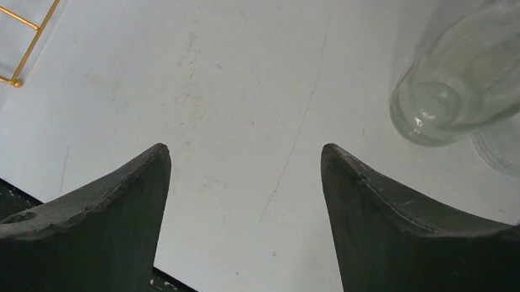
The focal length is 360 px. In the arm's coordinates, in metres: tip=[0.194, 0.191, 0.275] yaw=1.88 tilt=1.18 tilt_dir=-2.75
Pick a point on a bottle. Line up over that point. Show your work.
Bottle: at (484, 70)
Going straight down, the gripper lands at: (291, 191)
Error right in the image ≈ 0.143 m
Error up in the image ≈ 0.067 m
Image right, in the arm's axes = (cos(yaw), sin(yaw)) = (cos(1.88), sin(1.88)) = (-0.304, 0.953)
Image up, in the arm's axes = (-sin(yaw), cos(yaw)) = (-0.953, -0.304)
Move = error right × image right + error up × image up = 0.143 × (-0.304, 0.953) + 0.067 × (-0.953, -0.304) = (-0.107, 0.116) m
Goal = tip + move = (0.194, 0.191) + (-0.107, 0.116) = (0.087, 0.307) m
Length of the move = √((-0.107)² + 0.116²) = 0.158 m
Lined up to begin with (within 0.02 m)? 0.158 ≥ 0.02, so no
